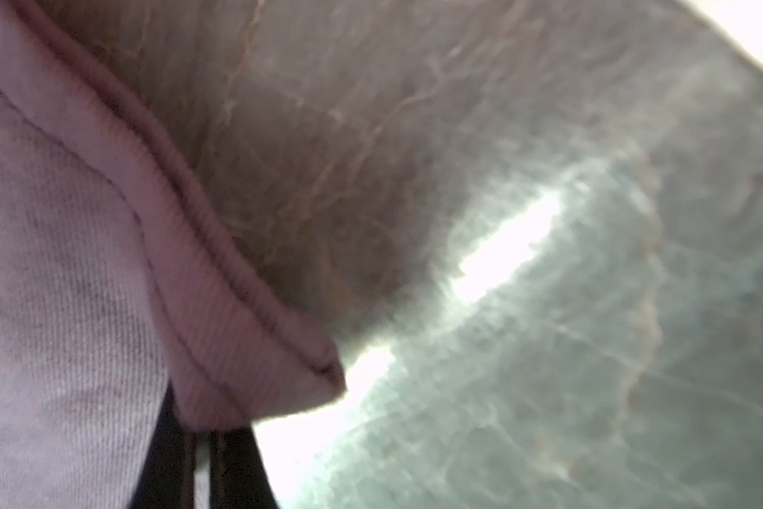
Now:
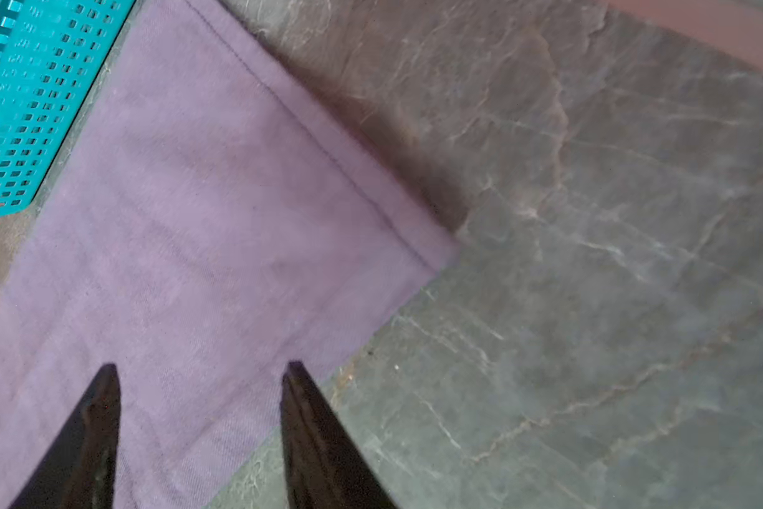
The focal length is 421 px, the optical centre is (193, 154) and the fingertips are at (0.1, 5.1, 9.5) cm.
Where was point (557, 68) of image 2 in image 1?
[666, 238]
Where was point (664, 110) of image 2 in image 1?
out of view
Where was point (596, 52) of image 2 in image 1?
[758, 216]
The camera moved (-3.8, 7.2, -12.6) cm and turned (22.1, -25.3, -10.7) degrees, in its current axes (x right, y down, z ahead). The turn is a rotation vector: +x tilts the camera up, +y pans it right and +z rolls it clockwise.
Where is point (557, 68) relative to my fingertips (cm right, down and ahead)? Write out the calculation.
In image 1: (666, 238)
Lens distortion: small
Corrected for the turn = (666, 238) rotated by (-22.1, 25.3, 10.7) degrees = (2303, 1248)
Disparity in x = 2303 - 557 = 1746 px
Pixels from centre = 2303 - 193 = 2110 px
Depth = (focal length * move right - pixels from centre * move ahead) / disparity = (421 * (-3.8) - 2110 * (-12.6)) / 1746 = (-1599.8 - (-26586)) / 1746 = 24986.2 / 1746 = 14.3 cm
Right of the camera ≈ 12.4 cm
Down from the camera ≈ -2.7 cm
From the fingertips = (right, down, depth) - fingertips = (12.4, -2.7, 14.3) - (0.1, 5.1, 9.5) = (12.3, -7.8, 4.8) cm
Between the fingers? no
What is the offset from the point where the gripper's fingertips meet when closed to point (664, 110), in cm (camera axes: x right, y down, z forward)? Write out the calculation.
In image 1: out of view, so can't triangulate
Depth by eye ≈ 12.6 cm
Right of the camera = (x - centre x) * depth / focal length = (664 - 193) * 12.6 / 421 = 14.1 cm
Down from the camera = (y - centre y) * depth / focal length = (110 - 154) * 12.6 / 421 = -1.3 cm
From the fingertips = (right, down, depth) - fingertips = (14.1, -1.3, 12.6) - (0.1, 5.1, 9.5) = (14.0, -6.4, 3.1) cm
Between the fingers? no
